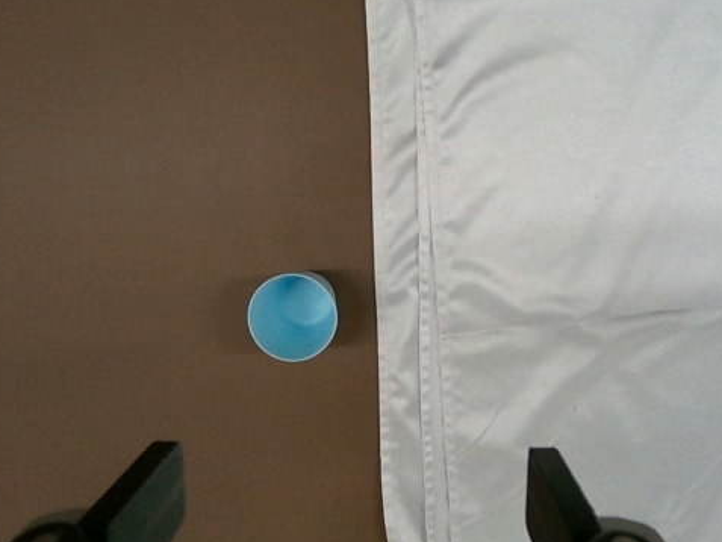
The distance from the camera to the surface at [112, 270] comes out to 592 millimeters.
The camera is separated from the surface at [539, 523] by 136 millimeters.
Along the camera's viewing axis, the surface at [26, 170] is 582 millimeters out.
